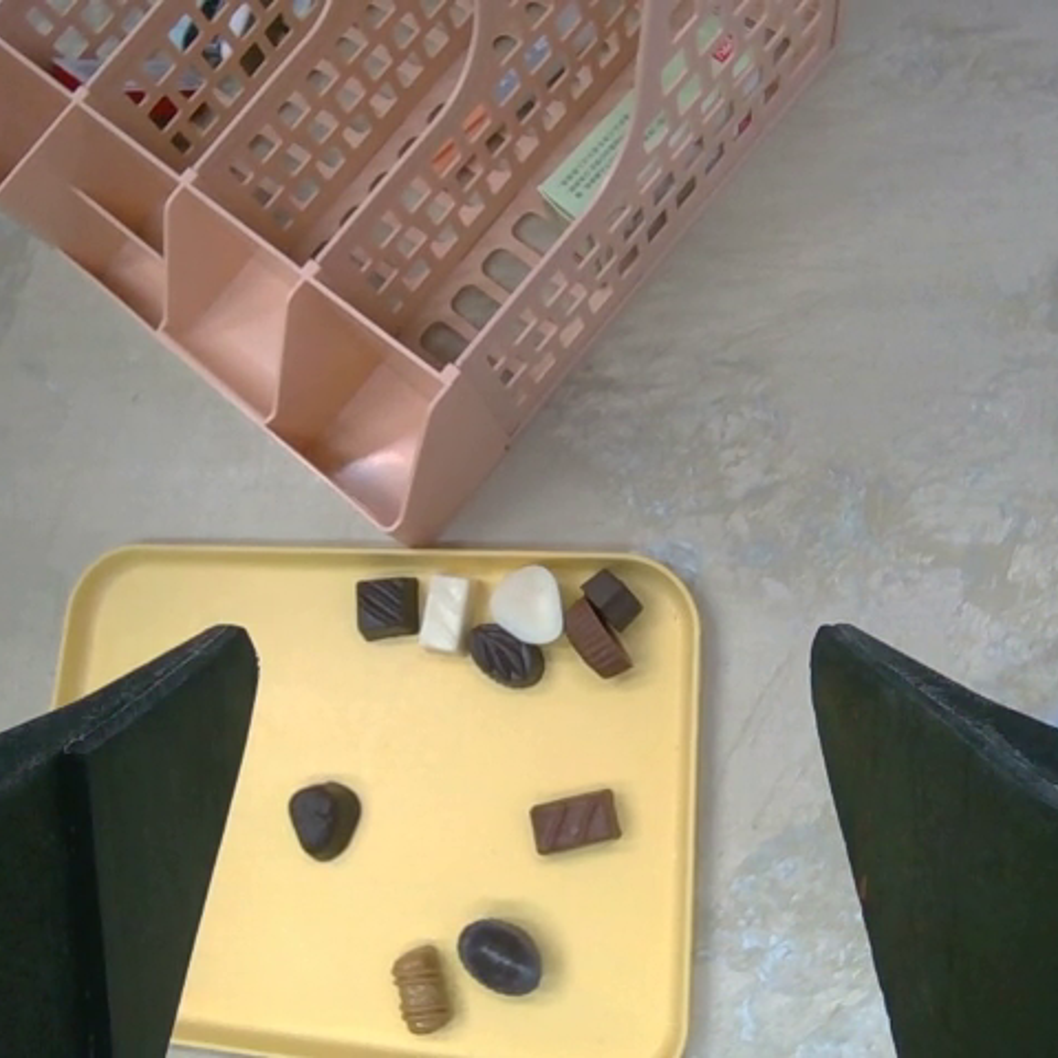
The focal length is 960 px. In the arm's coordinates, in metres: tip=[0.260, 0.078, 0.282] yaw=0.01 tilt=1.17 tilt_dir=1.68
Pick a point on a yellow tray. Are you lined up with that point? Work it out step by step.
Yellow tray: at (382, 715)
Going straight down, the gripper lands at: (674, 743)
Error right in the picture ≈ -0.130 m
Error up in the picture ≈ 0.014 m
Picture right, in the arm's axes = (cos(yaw), sin(yaw)) = (cos(0.01), sin(0.01)) = (1.000, 0.010)
Picture up, in the arm's axes = (-sin(yaw), cos(yaw)) = (-0.010, 1.000)
Move = error right × picture right + error up × picture up = -0.130 × (1.000, 0.010) + 0.014 × (-0.010, 1.000) = (-0.130, 0.013) m
Goal = tip + move = (0.260, 0.078) + (-0.130, 0.013) = (0.130, 0.091) m
Distance to move = √((-0.130)² + 0.013²) = 0.131 m
Lined up (within 0.02 m)? 0.131 ≥ 0.02, so no
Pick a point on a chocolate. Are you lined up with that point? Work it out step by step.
Chocolate: at (578, 821)
Going straight down, the gripper lands at: (674, 743)
Error right in the picture ≈ -0.039 m
Error up in the picture ≈ -0.032 m
Picture right, in the arm's axes = (cos(yaw), sin(yaw)) = (cos(0.01), sin(0.01)) = (1.000, 0.010)
Picture up, in the arm's axes = (-sin(yaw), cos(yaw)) = (-0.010, 1.000)
Move = error right × picture right + error up × picture up = -0.039 × (1.000, 0.010) + (-0.032) × (-0.010, 1.000) = (-0.039, -0.032) m
Goal = tip + move = (0.260, 0.078) + (-0.039, -0.032) = (0.221, 0.046) m
Distance to move = √((-0.039)² + (-0.032)²) = 0.050 m
Lined up (within 0.02 m)? 0.050 ≥ 0.02, so no
